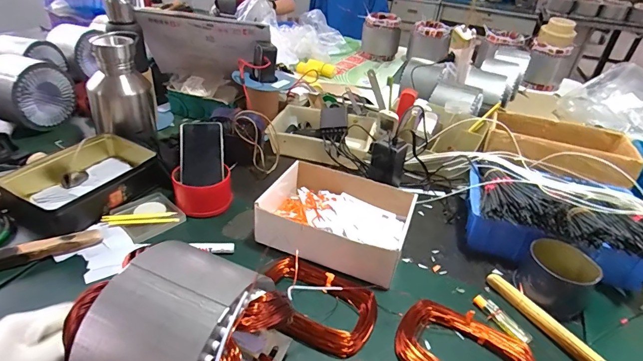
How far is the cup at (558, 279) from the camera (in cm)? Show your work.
Endpoints: (521, 262), (588, 301)
Physical span ≈ 12.0 cm
Span in the image = sqrt((588 - 521)^2 + (301 - 262)^2) = 78 px
Focal length ≈ 370 px
Distance = focal length * physical span / span in the image = 370 * 12.0 / 78 = 56.9 cm
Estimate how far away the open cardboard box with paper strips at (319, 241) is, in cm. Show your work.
Endpoints: (258, 198), (403, 246)
Physical span ≈ 27.1 cm
Span in the image = sqrt((403 - 258)^2 + (246 - 198)^2) = 153 px
Distance = focal length * physical span / span in the image = 370 * 27.1 / 153 = 65.5 cm
